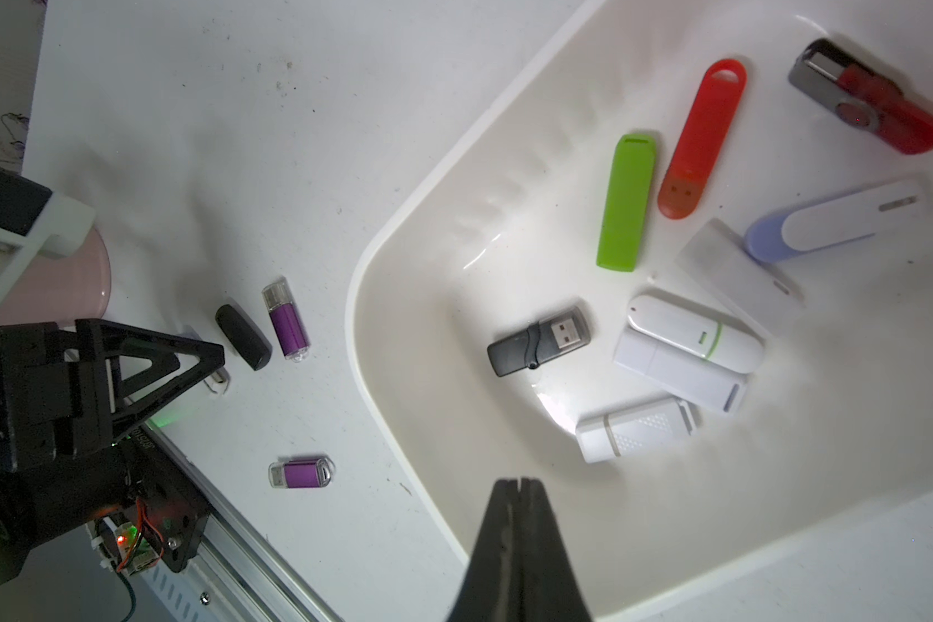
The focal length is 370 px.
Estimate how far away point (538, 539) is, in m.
0.072
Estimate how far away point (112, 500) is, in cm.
30.3
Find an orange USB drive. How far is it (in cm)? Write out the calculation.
Position in the image: (723, 82)
Opposite edges: (682, 131), (720, 146)
Size in pixels = √((720 − 682)² + (146 − 131)²) = 41 px
Physical size ≈ 1.7 cm
Distance = focal length × physical size / size in pixels = 370 × 1.7 / 41 = 15.3 cm
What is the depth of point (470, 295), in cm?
21.0
